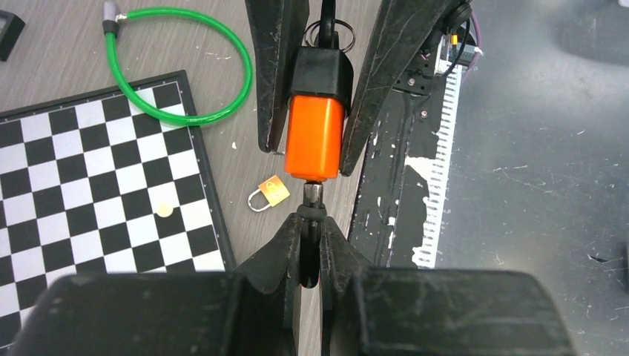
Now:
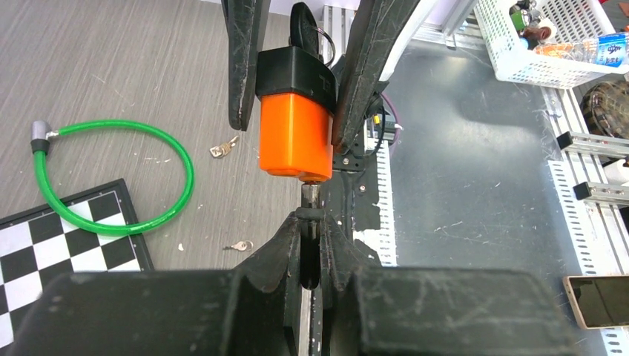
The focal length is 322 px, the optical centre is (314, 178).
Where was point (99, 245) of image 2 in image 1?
[161, 132]
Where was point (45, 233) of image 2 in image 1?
[116, 113]
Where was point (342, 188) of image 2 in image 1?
[402, 111]
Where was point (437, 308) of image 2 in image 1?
on the gripper
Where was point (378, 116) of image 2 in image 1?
[457, 37]
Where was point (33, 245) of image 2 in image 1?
[105, 123]
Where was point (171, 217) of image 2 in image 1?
[227, 115]
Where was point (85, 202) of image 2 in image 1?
[150, 89]
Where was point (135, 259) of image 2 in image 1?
[192, 150]
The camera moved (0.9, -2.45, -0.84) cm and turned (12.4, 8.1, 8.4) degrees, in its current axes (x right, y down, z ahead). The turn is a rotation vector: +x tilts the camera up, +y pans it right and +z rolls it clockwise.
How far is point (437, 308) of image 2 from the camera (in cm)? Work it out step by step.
Match in image 1: it moves with the camera, so can't triangulate
Depth ~ 3.2 cm
